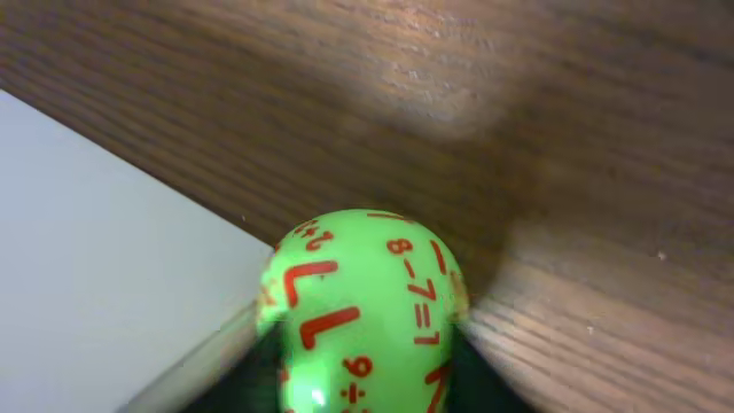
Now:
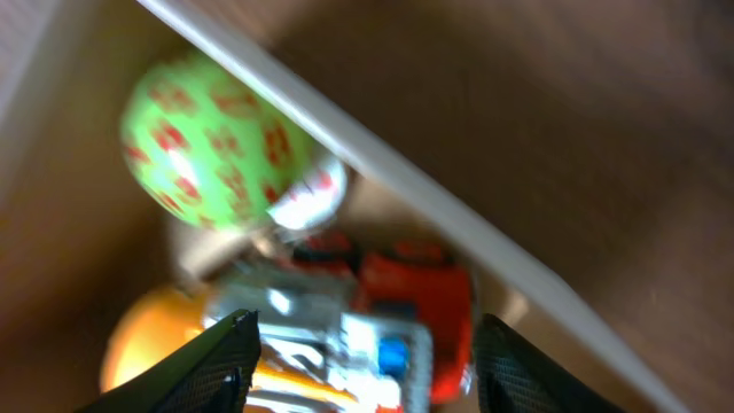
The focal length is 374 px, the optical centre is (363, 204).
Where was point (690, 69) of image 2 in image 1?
out of view
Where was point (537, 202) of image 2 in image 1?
[437, 167]
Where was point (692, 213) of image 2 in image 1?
[685, 108]
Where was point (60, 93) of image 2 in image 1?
out of view
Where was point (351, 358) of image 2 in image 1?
out of view
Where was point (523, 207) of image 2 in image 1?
[421, 179]
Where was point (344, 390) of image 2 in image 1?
out of view
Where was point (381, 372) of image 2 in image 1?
out of view
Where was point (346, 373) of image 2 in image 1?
out of view
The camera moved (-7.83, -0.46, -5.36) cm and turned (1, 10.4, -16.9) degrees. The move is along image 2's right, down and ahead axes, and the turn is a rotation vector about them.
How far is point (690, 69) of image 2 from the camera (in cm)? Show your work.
In image 1: out of view, so can't triangulate
Depth by eye ≈ 16.0 cm
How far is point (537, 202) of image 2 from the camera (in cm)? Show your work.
In image 1: (437, 167)
Lens distortion: small
Corrected for the turn = (437, 167) rotated by (-1, -10.4, 16.9) degrees = (375, 187)
Disparity in x = 375 − 537 = -162 px
Pixels from centre = 375 − 363 = 12 px
Depth = (focal length × move right − pixels from centre × move ahead) ÷ disparity = (374 × (-7.83) − 12 × (-5.36)) ÷ (-162) = (-2928.42 − (-64.32)) ÷ (-162) = -2864.1 ÷ (-162) = 17.7 cm
